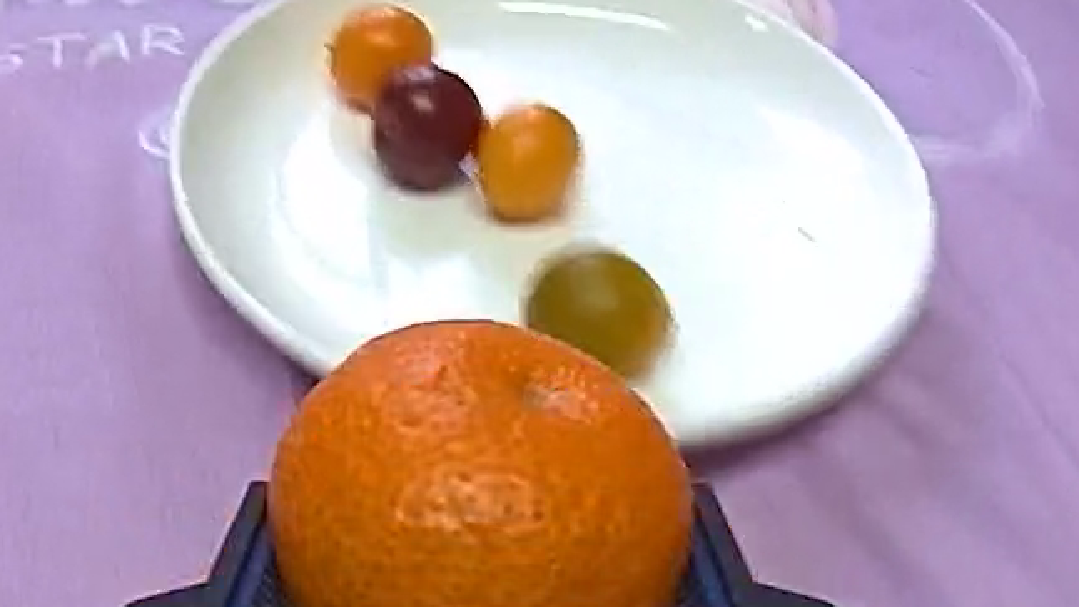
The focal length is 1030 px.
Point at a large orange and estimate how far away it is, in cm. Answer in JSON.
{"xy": [476, 504], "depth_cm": 9.1}
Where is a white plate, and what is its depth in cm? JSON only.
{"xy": [745, 164], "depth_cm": 37.2}
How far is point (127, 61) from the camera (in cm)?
38.9
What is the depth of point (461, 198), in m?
0.348
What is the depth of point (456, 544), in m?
0.090
